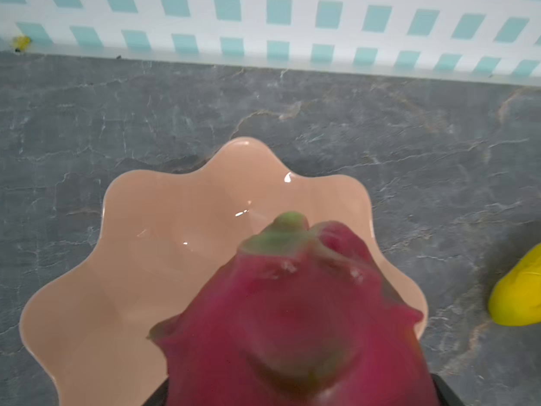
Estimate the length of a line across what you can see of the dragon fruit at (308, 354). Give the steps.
True size: about 6.2 cm
Opposite edges: (165, 354), (421, 354)
Apparent size = 421 - 165 = 256 px
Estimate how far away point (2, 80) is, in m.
0.316
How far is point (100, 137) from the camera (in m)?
0.301
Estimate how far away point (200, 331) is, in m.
0.068
